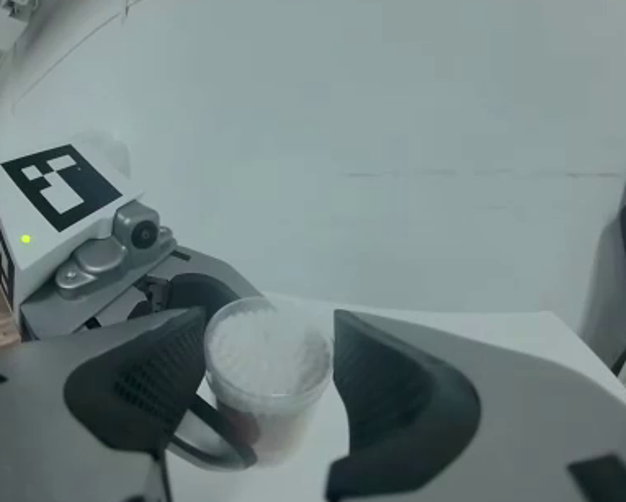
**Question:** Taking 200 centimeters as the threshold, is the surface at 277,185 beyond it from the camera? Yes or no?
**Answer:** no

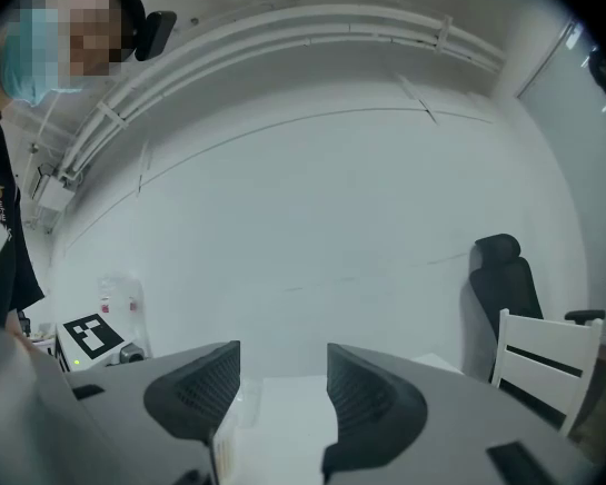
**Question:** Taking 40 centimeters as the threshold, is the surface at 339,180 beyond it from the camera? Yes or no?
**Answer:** yes

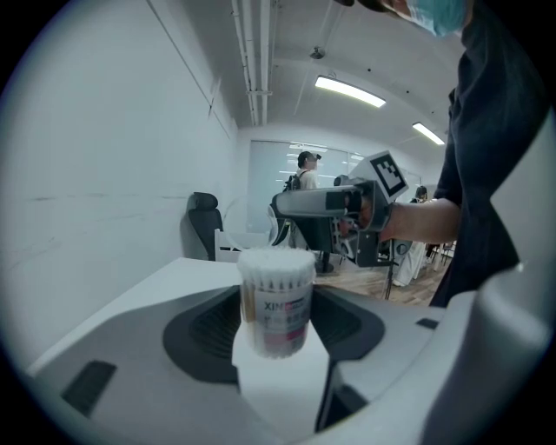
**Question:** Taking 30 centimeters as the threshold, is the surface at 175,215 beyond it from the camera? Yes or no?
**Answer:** yes

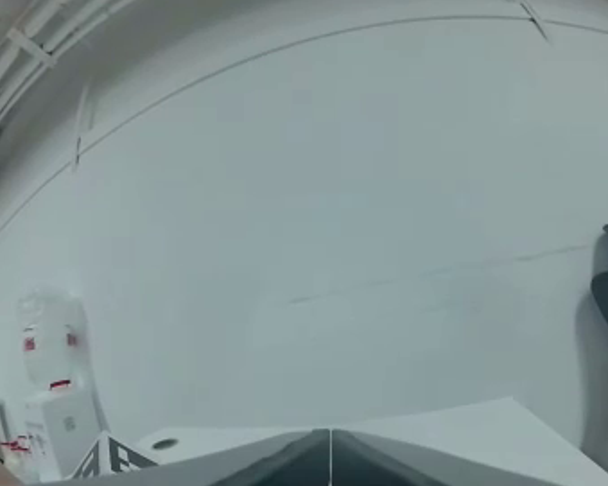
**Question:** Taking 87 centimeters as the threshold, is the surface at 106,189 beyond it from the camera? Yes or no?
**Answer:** yes

